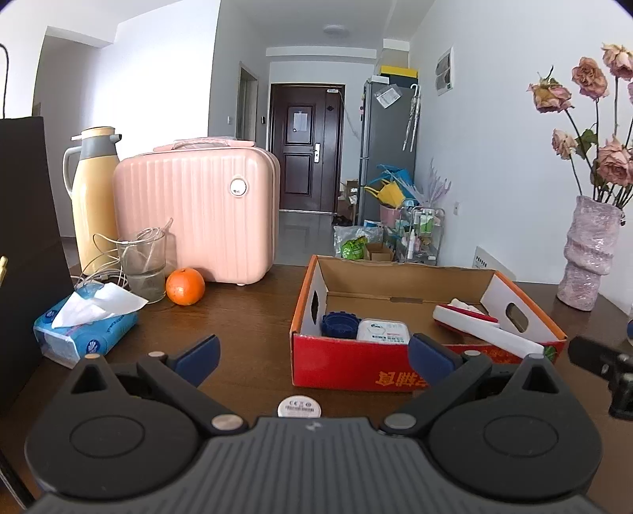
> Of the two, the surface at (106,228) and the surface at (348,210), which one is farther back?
the surface at (348,210)
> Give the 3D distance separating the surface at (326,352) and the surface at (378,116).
9.6 feet
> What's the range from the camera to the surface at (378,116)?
8.7 feet
